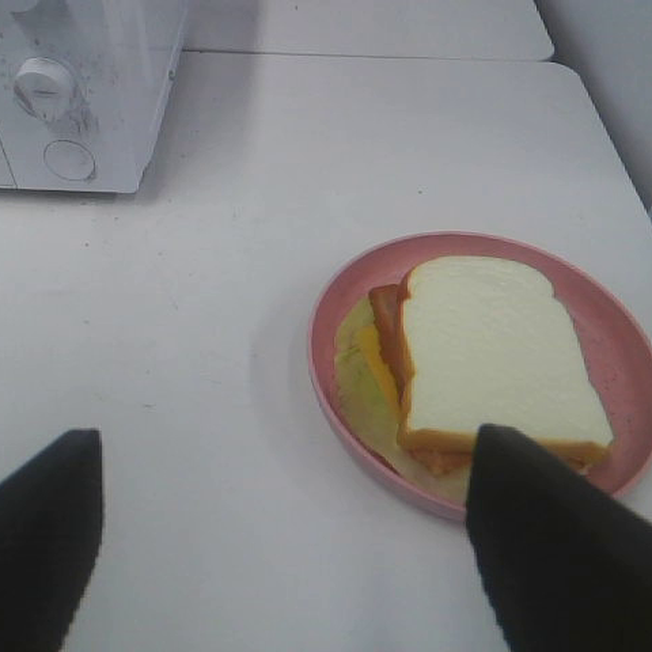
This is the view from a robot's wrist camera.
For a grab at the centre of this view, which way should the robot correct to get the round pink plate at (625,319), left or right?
right

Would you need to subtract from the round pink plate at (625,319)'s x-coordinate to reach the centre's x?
yes

